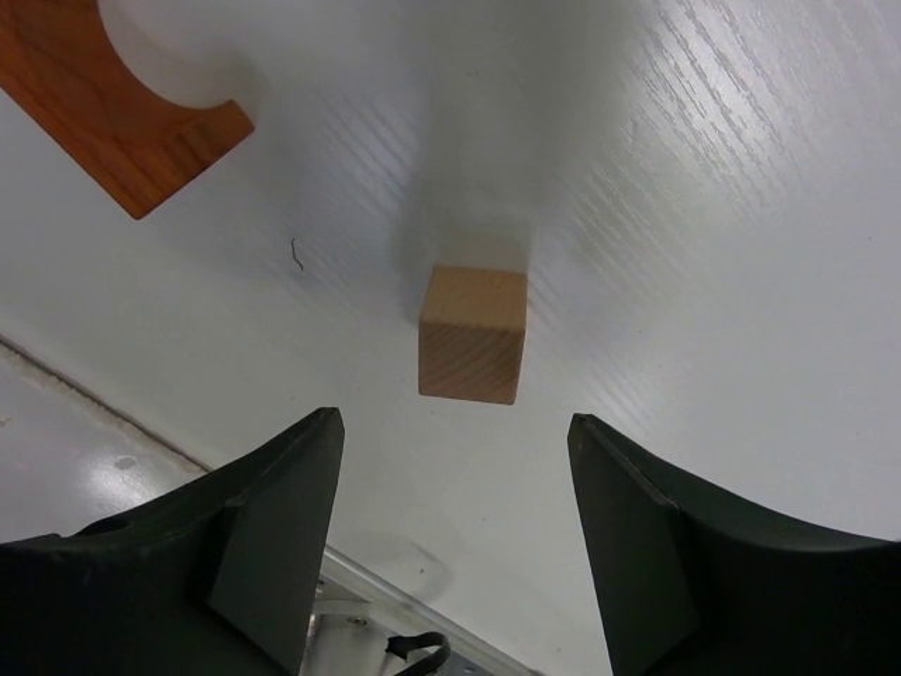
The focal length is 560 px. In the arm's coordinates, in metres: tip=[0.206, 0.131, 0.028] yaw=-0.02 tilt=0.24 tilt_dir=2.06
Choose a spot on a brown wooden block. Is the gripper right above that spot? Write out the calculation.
Brown wooden block: at (473, 310)
Spot straight below the gripper: (458, 380)
Gap right in the picture ≈ 0.004 m
Gap up in the picture ≈ 0.020 m
Picture right, in the arm's axes = (cos(yaw), sin(yaw)) = (cos(-0.02), sin(-0.02)) = (1.000, -0.020)
Picture up, in the arm's axes = (-sin(yaw), cos(yaw)) = (0.020, 1.000)
Move = gap right · picture right + gap up · picture up = 0.004 · (1.000, -0.020) + 0.020 · (0.020, 1.000) = (0.004, 0.020) m
Goal = tip + move = (0.206, 0.131) + (0.004, 0.020) = (0.210, 0.151) m
Length of the move = √(0.004² + 0.020²) = 0.02040 m
Lined up (within 0.02 m)? 0.02040 ≥ 0.02, so no
